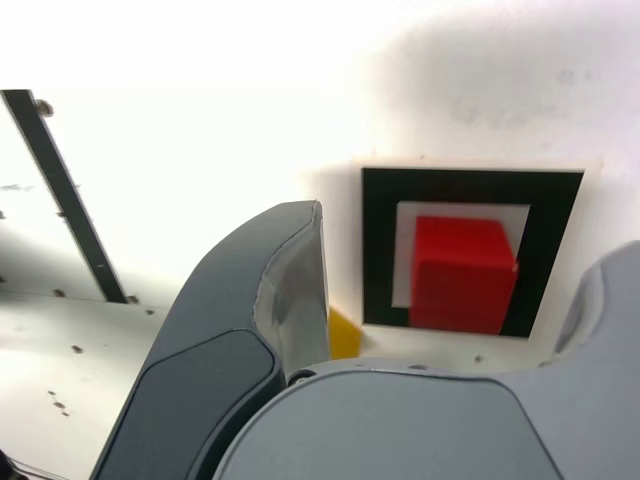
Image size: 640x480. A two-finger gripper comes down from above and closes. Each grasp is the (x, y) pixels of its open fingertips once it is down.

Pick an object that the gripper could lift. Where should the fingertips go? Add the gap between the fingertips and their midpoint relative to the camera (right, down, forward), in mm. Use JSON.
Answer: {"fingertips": [[389, 257], [521, 265]], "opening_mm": 64, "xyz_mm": [69, 10, 196]}

